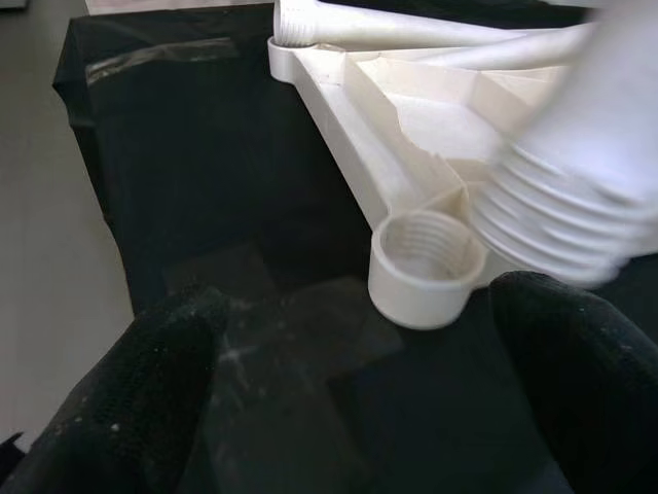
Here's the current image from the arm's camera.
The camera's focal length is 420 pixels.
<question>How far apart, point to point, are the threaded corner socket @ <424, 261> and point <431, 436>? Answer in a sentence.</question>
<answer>Point <431, 436> lies at a distance from the threaded corner socket @ <424, 261> of about 8.7 cm.</answer>
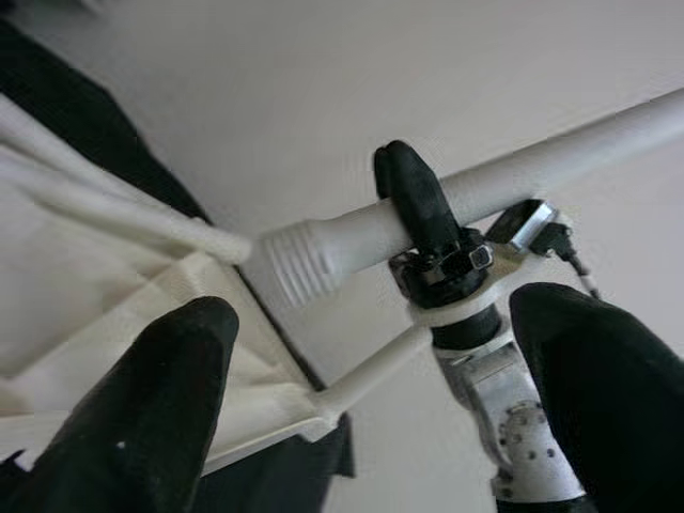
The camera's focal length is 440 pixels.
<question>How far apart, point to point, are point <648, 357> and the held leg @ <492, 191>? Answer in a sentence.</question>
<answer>The held leg @ <492, 191> lies at a distance from point <648, 357> of about 20.3 cm.</answer>
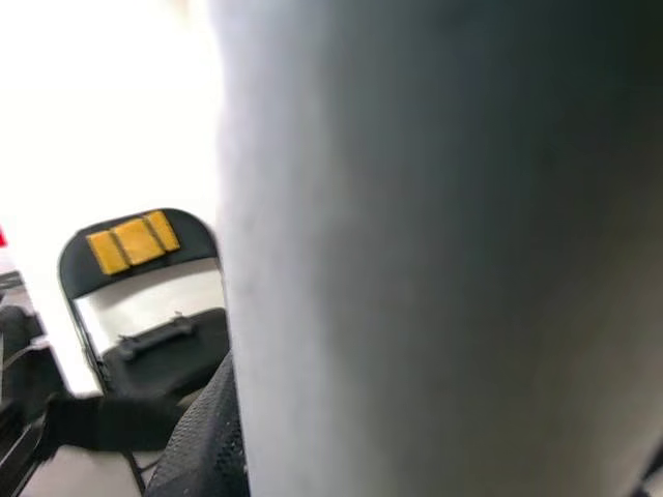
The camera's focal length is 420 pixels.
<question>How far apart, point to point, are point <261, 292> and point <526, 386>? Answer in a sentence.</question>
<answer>Point <526, 386> lies at a distance from point <261, 292> of about 6.1 cm.</answer>
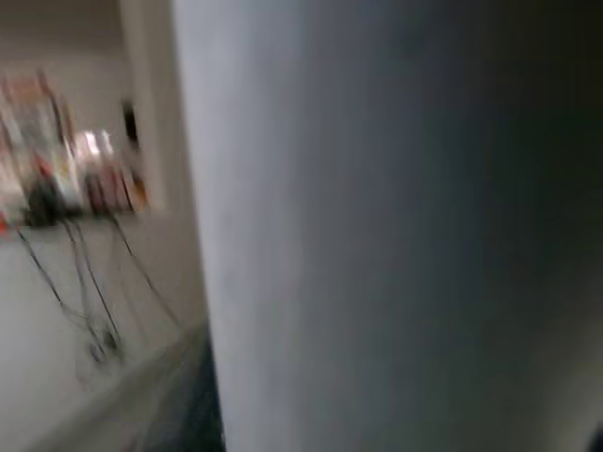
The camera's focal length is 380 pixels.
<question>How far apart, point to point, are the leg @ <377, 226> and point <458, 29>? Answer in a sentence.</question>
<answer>Point <458, 29> lies at a distance from the leg @ <377, 226> of about 3.2 cm.</answer>
